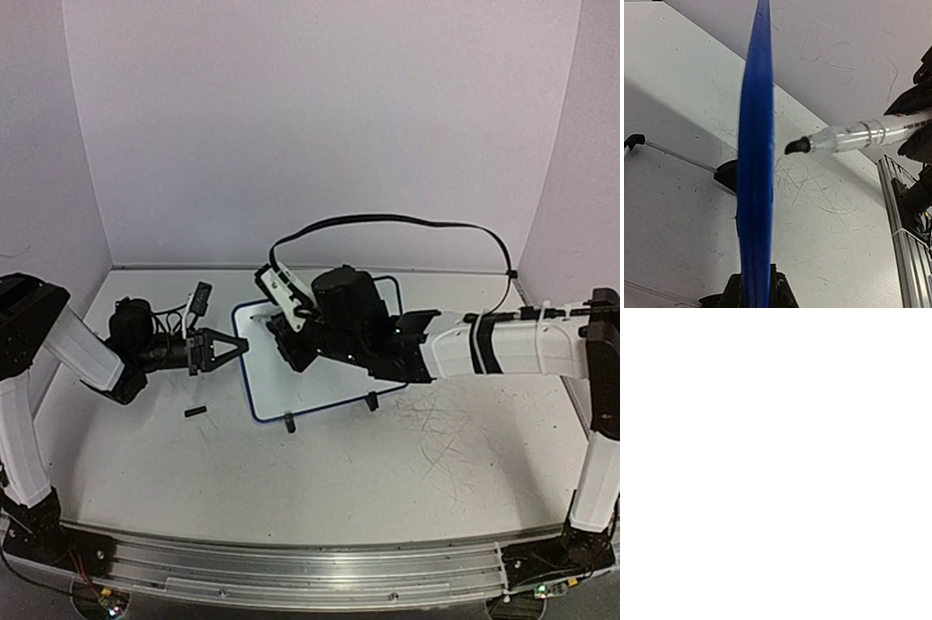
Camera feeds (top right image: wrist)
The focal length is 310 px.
the marker located at column 866, row 135 L-R distance from jaws: Right 33 mm
Vertical direction from the gripper axis to the marker located at column 866, row 135 in wrist view: Up
